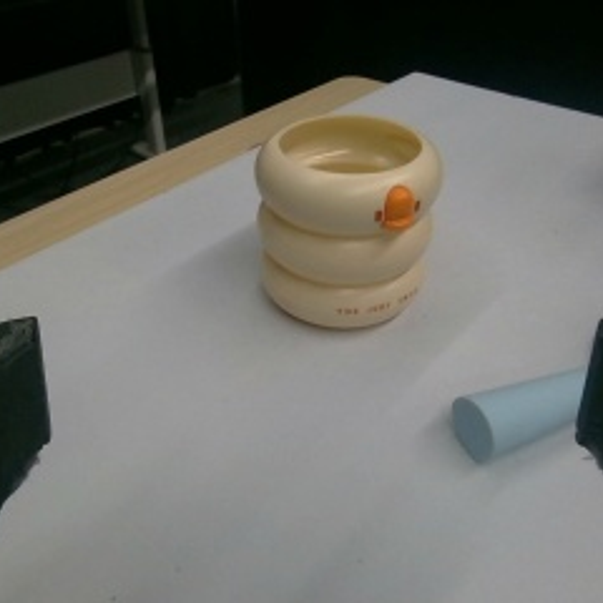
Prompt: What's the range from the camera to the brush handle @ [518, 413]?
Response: Somewhere near 25.0 centimetres.

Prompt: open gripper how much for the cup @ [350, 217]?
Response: Somewhere near 9.5 centimetres.

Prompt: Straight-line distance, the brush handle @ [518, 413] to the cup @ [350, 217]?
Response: Around 12.1 centimetres.

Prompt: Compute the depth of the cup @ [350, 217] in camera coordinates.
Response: Around 27.2 centimetres.

